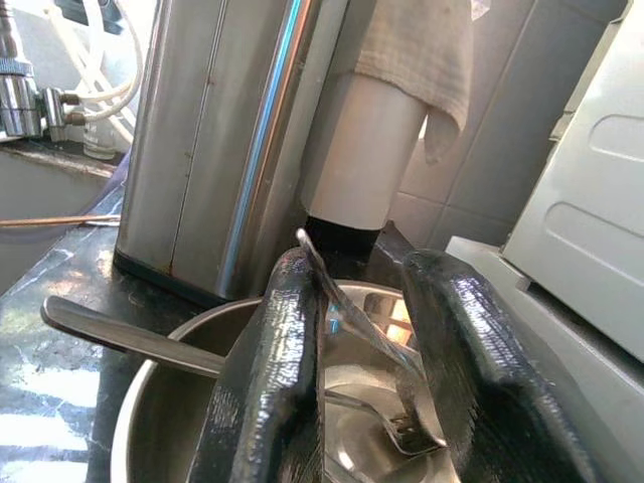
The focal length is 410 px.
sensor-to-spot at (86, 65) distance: 39.2cm.
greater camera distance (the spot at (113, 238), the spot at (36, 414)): The spot at (113, 238).
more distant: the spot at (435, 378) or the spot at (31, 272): The spot at (31, 272).
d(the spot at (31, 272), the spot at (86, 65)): 25.0cm.
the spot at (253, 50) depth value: 21.5cm.
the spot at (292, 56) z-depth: 21.6cm.
